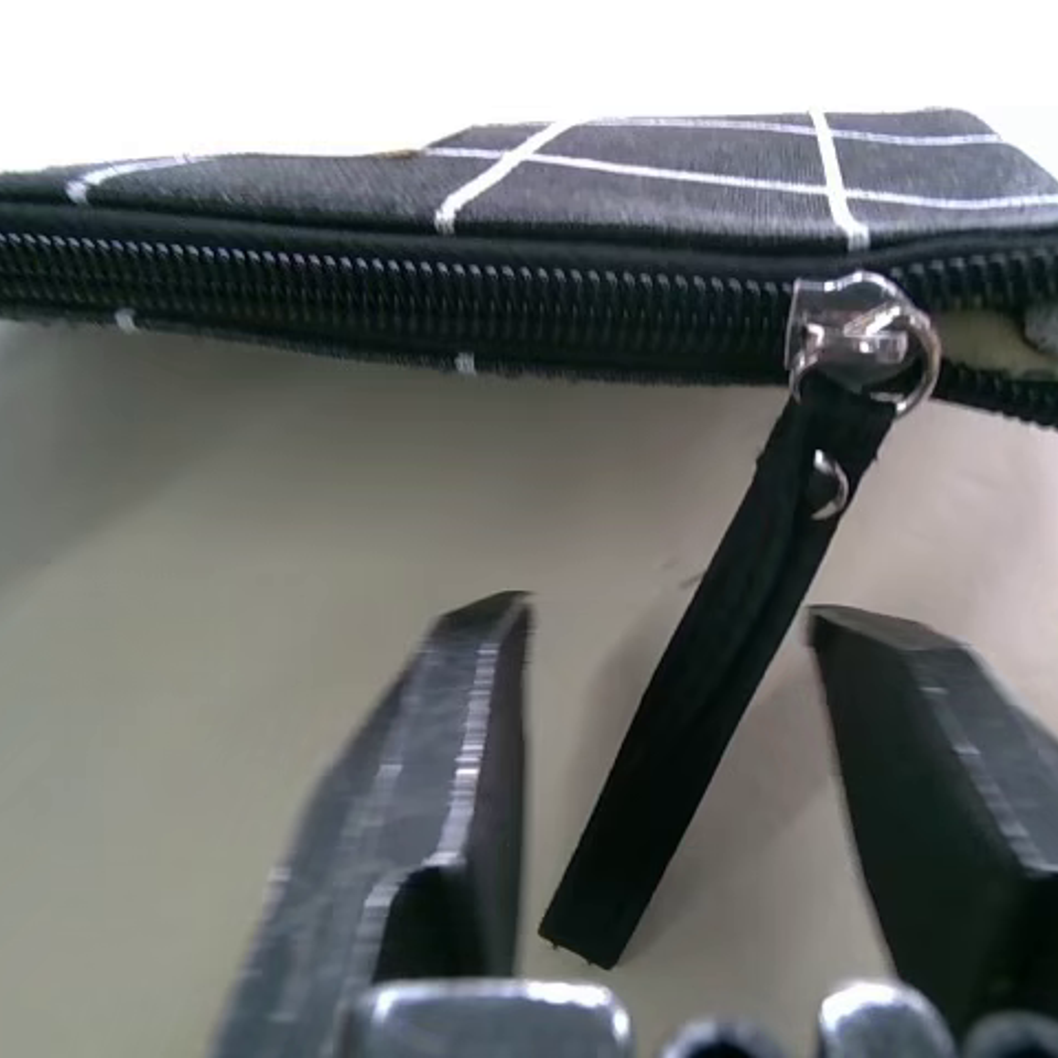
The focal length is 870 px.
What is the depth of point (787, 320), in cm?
8.4
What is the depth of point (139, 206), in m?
0.098
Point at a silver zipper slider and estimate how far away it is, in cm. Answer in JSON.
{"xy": [858, 331], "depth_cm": 8.1}
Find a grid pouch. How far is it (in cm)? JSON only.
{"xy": [867, 263], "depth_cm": 8.3}
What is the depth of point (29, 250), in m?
0.099
